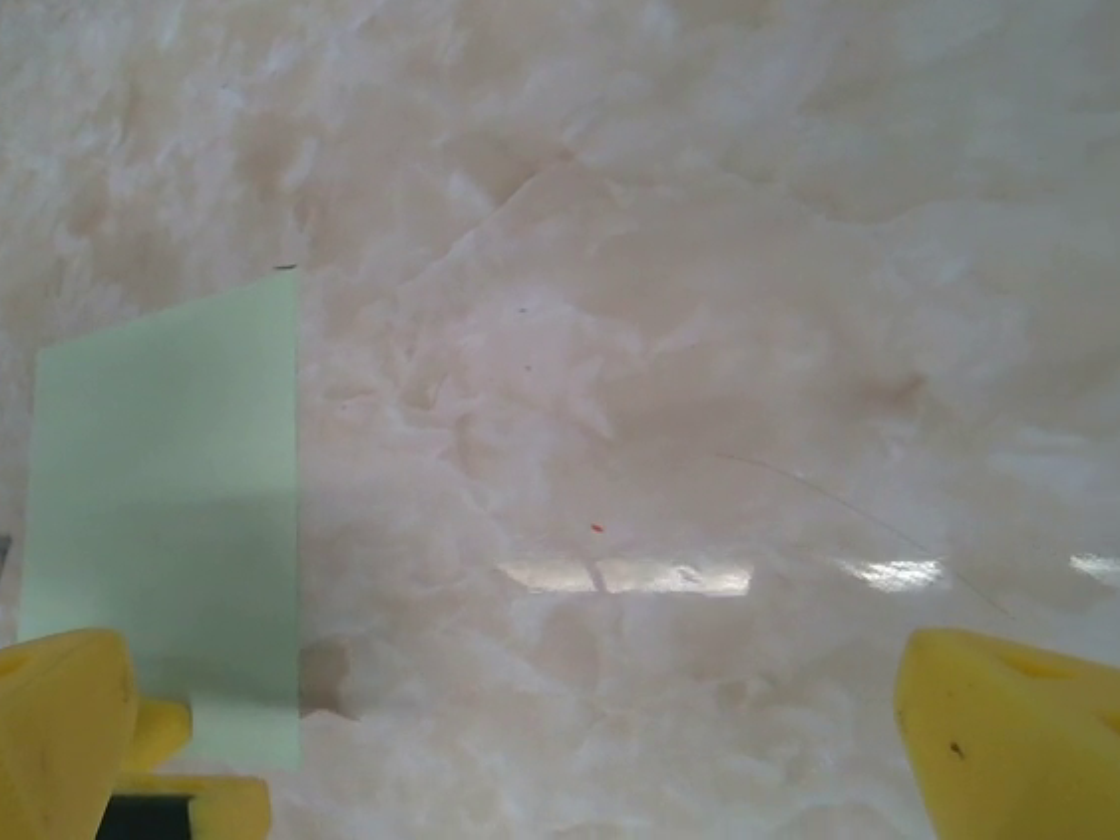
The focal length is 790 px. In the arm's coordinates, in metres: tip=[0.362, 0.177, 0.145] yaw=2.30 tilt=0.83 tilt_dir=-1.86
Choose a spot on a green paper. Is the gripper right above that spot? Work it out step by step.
Green paper: at (164, 462)
Where the gripper would land: (763, 603)
Offset right in the picture: about -0.244 m
Offset up in the picture: about 0.051 m
Picture right, in the arm's axes = (cos(yaw), sin(yaw)) = (cos(2.30), sin(2.30)) = (-0.666, 0.746)
Picture up, in the arm's axes = (-sin(yaw), cos(yaw)) = (-0.746, -0.666)
Move = offset right * picture right + offset up * picture up = -0.244 * (-0.666, 0.746) + 0.051 * (-0.746, -0.666) = (0.124, -0.216) m
Target = tip + move = (0.362, 0.177) + (0.124, -0.216) = (0.486, -0.039) m
Distance to move = sqrt(0.124^2 + (-0.216)^2) = 0.249 m
Lined up (within 0.02 m)? 0.249 >= 0.02, so no
